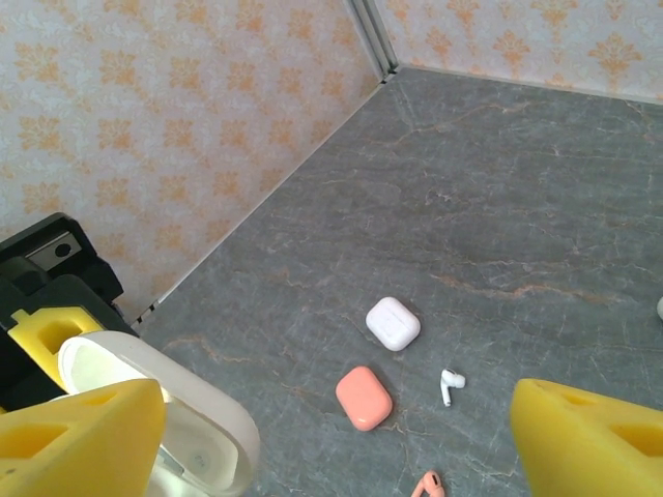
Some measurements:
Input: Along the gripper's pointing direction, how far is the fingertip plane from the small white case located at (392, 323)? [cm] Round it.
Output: 28
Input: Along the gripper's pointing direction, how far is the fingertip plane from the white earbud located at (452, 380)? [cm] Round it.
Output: 21
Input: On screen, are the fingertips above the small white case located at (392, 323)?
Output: no
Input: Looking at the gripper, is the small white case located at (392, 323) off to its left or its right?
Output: right
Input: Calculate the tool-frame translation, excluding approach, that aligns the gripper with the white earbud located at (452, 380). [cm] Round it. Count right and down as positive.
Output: (11, 20)
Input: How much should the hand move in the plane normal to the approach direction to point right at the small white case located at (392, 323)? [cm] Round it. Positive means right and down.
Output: (6, 19)
